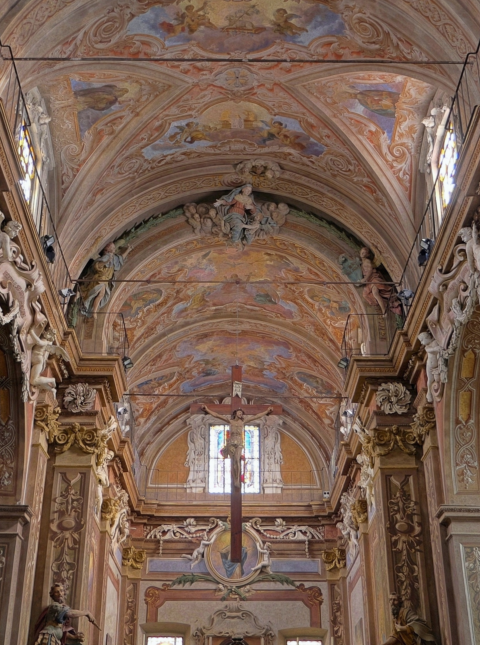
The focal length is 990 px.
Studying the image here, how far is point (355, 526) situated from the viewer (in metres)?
23.6

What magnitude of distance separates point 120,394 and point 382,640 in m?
7.03

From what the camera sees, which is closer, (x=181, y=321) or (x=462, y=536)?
(x=462, y=536)

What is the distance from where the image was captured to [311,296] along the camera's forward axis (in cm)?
2427

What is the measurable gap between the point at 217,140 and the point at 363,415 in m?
6.19

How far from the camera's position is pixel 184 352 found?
28.1 metres

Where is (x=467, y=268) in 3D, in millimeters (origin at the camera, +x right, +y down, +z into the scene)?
(3122, -748, 13553)

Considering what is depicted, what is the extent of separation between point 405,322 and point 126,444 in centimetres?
969

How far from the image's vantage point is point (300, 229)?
21.1m

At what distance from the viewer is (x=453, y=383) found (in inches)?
608

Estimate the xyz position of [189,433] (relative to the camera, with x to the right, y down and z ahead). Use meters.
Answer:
(-1.61, 3.52, 32.04)

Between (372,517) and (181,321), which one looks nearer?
(372,517)

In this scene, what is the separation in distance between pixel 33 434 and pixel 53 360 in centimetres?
194

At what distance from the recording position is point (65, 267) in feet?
61.5

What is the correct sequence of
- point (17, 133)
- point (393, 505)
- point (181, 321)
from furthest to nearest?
point (181, 321), point (393, 505), point (17, 133)

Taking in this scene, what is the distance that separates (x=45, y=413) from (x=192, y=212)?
5.98 metres

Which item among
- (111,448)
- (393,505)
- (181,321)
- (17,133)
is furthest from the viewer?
(181,321)

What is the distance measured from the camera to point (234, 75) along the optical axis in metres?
17.3

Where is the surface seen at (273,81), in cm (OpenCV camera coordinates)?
(61, -432, 1735)

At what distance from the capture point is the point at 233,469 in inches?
923

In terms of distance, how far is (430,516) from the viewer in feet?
55.5

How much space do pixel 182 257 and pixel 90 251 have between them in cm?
362
